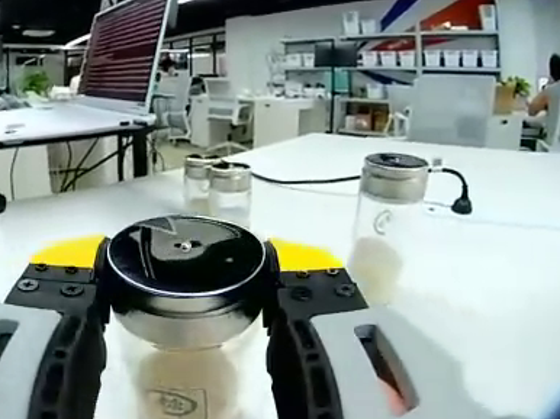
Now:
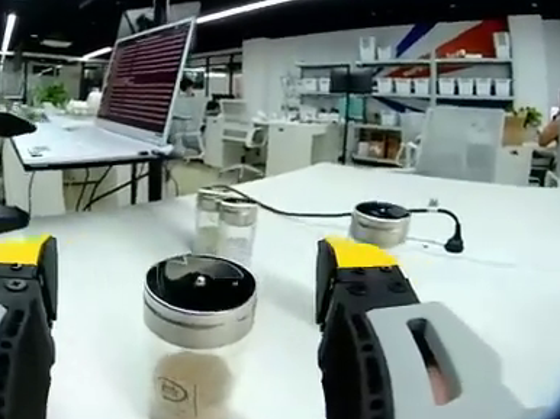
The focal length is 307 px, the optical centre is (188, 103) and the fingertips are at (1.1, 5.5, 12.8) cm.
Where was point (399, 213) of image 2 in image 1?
[414, 163]
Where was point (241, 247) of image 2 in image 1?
[236, 216]
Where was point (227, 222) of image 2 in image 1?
[218, 190]
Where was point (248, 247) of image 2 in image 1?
[244, 215]
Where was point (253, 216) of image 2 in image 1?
[246, 181]
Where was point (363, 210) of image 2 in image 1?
[375, 161]
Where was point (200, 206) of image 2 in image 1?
[189, 176]
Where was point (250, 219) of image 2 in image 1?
[244, 184]
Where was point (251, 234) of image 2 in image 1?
[246, 201]
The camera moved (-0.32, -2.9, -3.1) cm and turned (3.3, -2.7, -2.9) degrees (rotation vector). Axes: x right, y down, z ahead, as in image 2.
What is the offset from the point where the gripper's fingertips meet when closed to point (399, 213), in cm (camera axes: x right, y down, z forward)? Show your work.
In image 1: (414, 163)
Lens distortion: too large to triangulate
Depth by eye: about 19.8 cm
Right of the camera: about 17.6 cm
Down from the camera: about 9.1 cm
From the fingertips = (right, down, depth) - fingertips = (17.6, 9.1, 19.8) - (1.1, 5.5, 12.8) = (16.5, 3.6, 7.0) cm
Between the fingers? no
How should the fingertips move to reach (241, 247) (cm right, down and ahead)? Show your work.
In image 1: (236, 216)
Lens distortion: too large to triangulate
Depth by eye: about 33.3 cm
Right of the camera: about 6.3 cm
Down from the camera: about 17.1 cm
From the fingertips = (right, down, depth) - fingertips = (6.3, 17.1, 33.3) - (1.1, 5.5, 12.8) = (5.2, 11.6, 20.5) cm
Between the fingers? no
